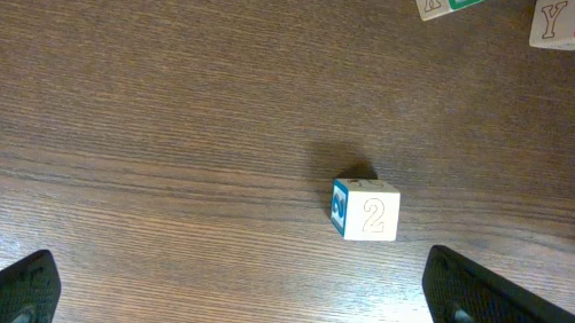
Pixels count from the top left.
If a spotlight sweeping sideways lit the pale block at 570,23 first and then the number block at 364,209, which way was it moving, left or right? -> Left.
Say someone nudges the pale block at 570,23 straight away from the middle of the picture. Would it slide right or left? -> Right.
